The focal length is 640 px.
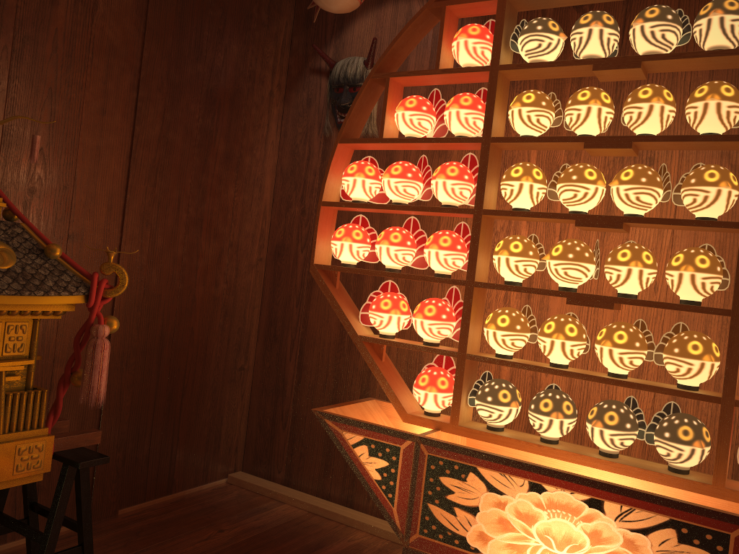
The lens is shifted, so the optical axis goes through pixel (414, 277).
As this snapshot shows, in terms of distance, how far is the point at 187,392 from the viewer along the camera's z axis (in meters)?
2.81

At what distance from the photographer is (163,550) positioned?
2.29 meters

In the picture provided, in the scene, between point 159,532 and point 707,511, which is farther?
point 159,532

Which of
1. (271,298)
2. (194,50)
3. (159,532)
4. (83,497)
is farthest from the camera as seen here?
(271,298)

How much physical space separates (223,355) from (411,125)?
1.52m

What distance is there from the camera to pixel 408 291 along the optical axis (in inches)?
109

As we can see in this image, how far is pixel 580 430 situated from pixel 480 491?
76 centimetres

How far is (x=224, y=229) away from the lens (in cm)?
290

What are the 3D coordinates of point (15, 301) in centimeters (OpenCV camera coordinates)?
(-99, 6, 159)

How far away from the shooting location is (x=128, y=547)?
2.29 meters

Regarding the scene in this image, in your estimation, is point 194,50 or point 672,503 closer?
point 672,503

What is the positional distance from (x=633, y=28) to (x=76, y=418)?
7.53 feet

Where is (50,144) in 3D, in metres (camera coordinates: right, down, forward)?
(-1.24, -0.45, 2.18)

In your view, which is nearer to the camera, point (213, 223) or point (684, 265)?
point (684, 265)

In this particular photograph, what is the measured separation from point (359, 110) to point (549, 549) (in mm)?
1503

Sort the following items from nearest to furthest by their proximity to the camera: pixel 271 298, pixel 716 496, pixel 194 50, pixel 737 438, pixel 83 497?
1. pixel 716 496
2. pixel 83 497
3. pixel 737 438
4. pixel 194 50
5. pixel 271 298

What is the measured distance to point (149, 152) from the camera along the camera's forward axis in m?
2.51

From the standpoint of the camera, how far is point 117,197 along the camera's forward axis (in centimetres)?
242

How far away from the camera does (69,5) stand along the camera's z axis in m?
2.19

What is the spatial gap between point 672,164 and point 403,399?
1258mm

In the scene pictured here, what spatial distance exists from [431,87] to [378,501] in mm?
1729

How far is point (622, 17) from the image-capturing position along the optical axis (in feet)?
7.82

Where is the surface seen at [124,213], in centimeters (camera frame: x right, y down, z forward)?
(-111, -24, 244)
